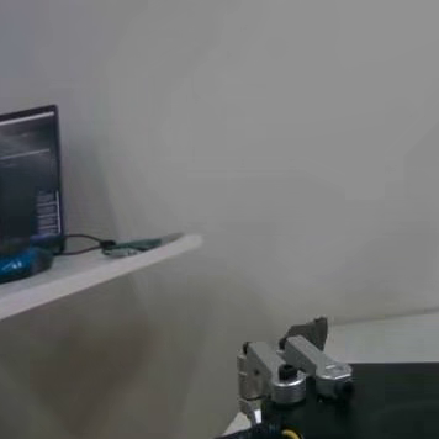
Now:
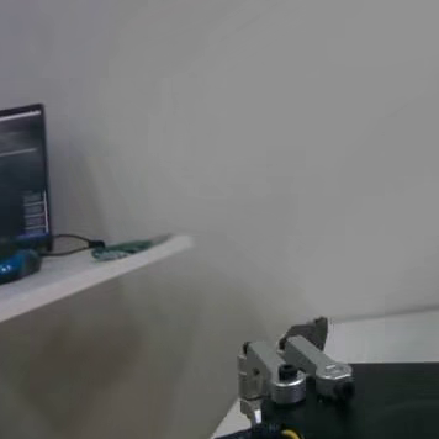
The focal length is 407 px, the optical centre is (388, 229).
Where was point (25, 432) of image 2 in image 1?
[38, 432]
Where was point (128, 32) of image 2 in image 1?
[139, 32]
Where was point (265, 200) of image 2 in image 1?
[275, 198]
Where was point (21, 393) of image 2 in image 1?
[35, 394]
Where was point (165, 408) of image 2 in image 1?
[176, 409]
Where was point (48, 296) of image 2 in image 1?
[56, 292]
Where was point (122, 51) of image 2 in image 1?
[133, 51]
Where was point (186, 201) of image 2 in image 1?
[196, 200]
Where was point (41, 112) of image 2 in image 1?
[54, 113]
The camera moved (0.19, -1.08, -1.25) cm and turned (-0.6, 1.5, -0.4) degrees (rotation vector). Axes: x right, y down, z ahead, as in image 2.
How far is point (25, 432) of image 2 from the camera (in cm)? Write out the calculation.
In image 1: (38, 432)
Lens distortion: small
With the camera's turn undone = (38, 432) rotated by (0.6, -1.5, 0.4) degrees = (19, 429)
Parallax in x = 19 − 25 = -6 px, too small to triangulate
Depth ≈ 84.4 cm
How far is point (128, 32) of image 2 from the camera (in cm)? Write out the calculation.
In image 1: (139, 32)
Lens distortion: small
With the camera's turn undone = (139, 32) rotated by (0.6, -1.5, 0.4) degrees = (124, 22)
Parallax in y = 22 − 32 = -10 px
Pixels from centre = 22 − 229 = -207 px
Depth = (focal length × move down − pixels from centre × move ahead) ÷ parallax = (407 × (-1.08) − (-207) × (-1.25)) ÷ (-10) = (-439.56 − 258.75) ÷ (-10) = -698.31 ÷ (-10) = 69.8 cm
